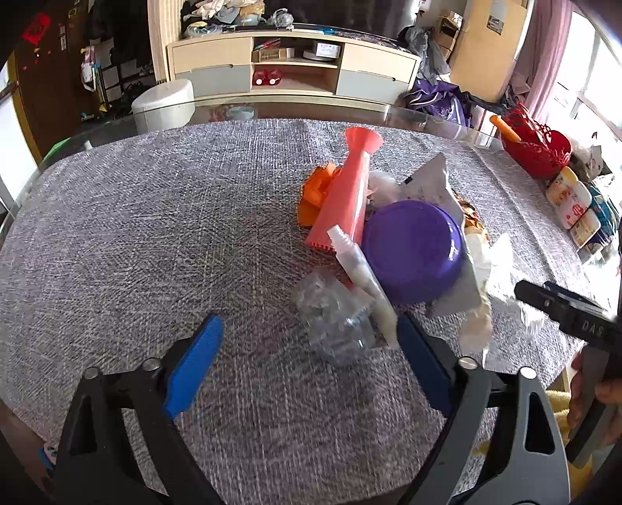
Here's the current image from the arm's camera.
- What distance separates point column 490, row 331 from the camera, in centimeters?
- 10.4 centimeters
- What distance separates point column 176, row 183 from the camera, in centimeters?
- 20.3 centimeters
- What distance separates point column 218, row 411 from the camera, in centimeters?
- 10.5 centimeters
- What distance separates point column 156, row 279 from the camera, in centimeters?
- 14.6 centimeters
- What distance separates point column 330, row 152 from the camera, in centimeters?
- 25.9 centimeters
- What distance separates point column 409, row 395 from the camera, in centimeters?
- 12.2 centimeters
